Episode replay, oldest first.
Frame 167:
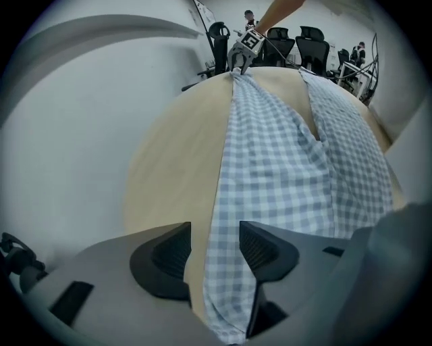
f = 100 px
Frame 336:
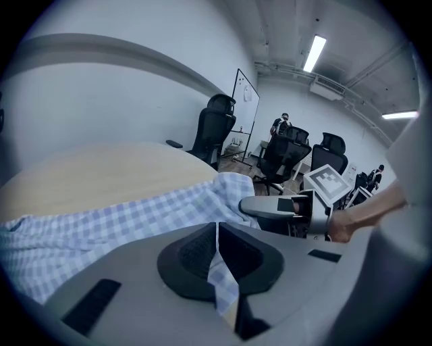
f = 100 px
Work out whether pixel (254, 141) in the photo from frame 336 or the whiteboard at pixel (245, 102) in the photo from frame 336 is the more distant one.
pixel (254, 141) in the photo from frame 336
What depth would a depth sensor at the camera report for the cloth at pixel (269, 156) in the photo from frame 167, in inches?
6.1
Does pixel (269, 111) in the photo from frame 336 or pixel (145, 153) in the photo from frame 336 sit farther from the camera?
pixel (269, 111) in the photo from frame 336
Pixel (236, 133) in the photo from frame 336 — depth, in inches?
124.0
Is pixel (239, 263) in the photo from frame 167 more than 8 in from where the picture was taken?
no
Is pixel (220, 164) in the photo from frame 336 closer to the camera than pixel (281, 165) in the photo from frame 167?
no
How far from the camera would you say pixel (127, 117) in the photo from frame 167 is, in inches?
18.7
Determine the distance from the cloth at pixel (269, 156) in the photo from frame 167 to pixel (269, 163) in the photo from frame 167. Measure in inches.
0.6
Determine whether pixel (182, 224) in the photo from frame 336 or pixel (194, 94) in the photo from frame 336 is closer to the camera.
pixel (182, 224) in the photo from frame 336
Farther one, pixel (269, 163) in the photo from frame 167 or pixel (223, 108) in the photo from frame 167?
pixel (223, 108) in the photo from frame 167
